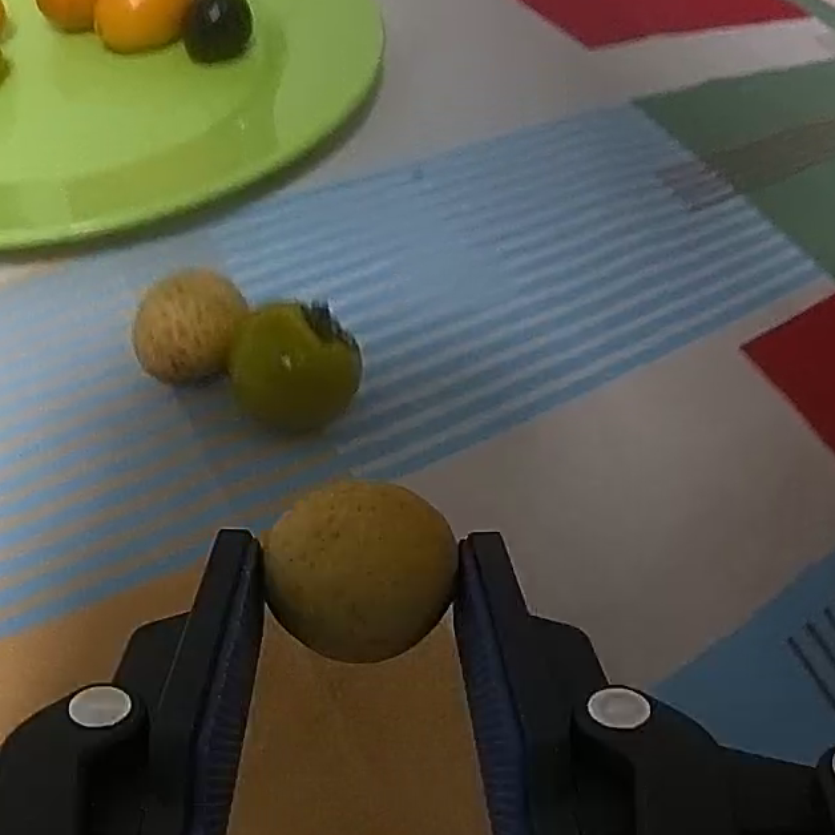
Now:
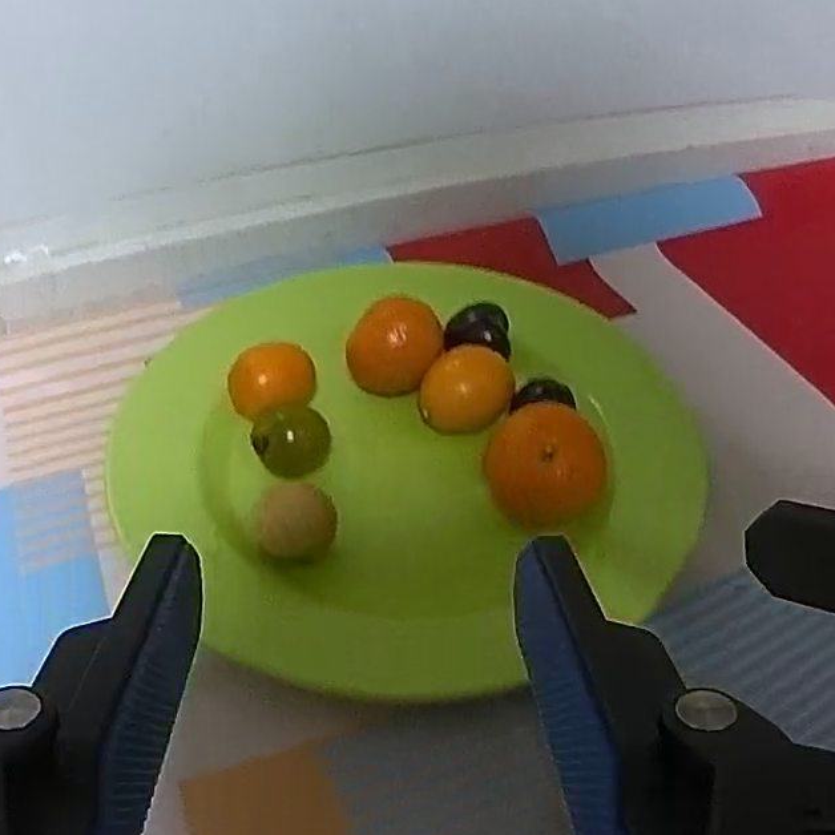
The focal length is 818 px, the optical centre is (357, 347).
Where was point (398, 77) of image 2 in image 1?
out of view
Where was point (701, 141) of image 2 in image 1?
out of view
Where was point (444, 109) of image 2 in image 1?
out of view
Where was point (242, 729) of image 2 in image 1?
out of view
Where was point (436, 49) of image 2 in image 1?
out of view
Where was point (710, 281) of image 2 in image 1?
out of view
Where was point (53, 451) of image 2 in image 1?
out of view
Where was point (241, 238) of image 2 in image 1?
out of view
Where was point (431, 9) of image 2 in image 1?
out of view
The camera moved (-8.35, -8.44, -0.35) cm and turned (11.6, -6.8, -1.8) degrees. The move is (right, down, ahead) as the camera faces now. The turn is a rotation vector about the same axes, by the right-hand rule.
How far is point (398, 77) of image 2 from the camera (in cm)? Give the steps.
Same point in image 1: out of view, so can't triangulate
Depth by eye: about 37.3 cm
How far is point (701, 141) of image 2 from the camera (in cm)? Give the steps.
Same point in image 1: out of view, so can't triangulate
Depth by eye: about 44.9 cm
